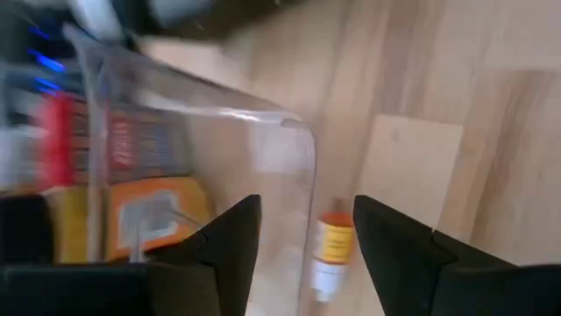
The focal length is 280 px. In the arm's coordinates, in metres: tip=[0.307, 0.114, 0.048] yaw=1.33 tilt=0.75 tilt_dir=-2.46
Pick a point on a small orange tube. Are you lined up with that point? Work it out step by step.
Small orange tube: at (332, 250)
Where the gripper would land if lowered straight down: (362, 201)
Offset right in the picture ~ -0.012 m
Offset up in the picture ~ -0.024 m
Picture right, in the arm's axes = (cos(yaw), sin(yaw)) = (cos(1.33), sin(1.33)) = (0.238, 0.971)
Picture up, in the arm's axes = (-sin(yaw), cos(yaw)) = (-0.971, 0.238)
Move = offset right * picture right + offset up * picture up = -0.012 * (0.238, 0.971) + (-0.024) * (-0.971, 0.238) = (0.020, -0.017) m
New position = tip + move = (0.307, 0.114) + (0.020, -0.017) = (0.327, 0.097) m
Distance to move = sqrt(0.020**2 + (-0.017)**2) = 0.026 m
Lined up (within 0.02 m)? 0.026 >= 0.02, so no
